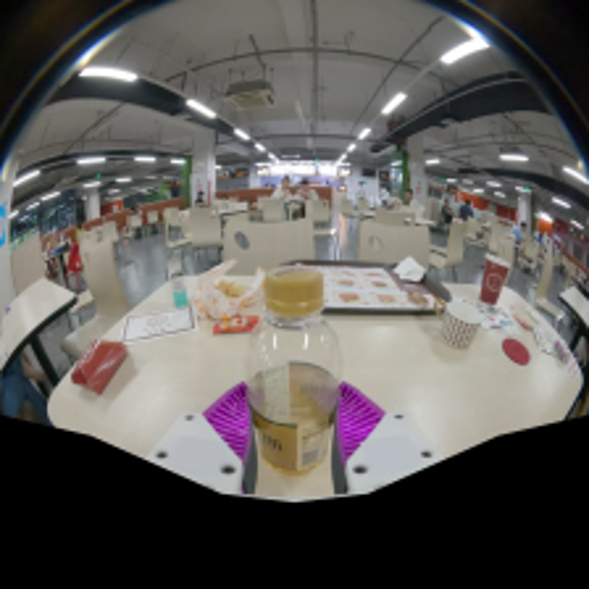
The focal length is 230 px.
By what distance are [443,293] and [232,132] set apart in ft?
21.046

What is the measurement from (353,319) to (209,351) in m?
0.265

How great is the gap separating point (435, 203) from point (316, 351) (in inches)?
266.75

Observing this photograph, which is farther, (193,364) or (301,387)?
(193,364)

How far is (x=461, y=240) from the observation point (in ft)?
5.640

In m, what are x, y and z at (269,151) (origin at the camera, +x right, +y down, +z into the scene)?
(-0.877, -4.712, 6.538)

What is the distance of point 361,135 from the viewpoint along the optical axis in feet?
15.824

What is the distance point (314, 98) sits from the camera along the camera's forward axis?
3.723m

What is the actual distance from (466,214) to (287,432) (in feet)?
19.859

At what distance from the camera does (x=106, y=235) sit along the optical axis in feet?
11.516

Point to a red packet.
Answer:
(101, 366)

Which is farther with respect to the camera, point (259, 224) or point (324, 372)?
point (259, 224)

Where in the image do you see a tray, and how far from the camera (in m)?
[377,290], 0.524 m

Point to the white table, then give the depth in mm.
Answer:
(159,395), 241 mm

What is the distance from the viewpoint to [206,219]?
2152mm

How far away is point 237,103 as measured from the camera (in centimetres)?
311.0

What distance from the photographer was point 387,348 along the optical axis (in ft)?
1.126

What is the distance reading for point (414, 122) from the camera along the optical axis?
11.279ft

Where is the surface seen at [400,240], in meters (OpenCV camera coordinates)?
(0.419, -0.210, 0.833)

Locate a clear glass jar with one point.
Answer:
(293, 395)

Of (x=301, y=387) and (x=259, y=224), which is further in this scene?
(x=259, y=224)
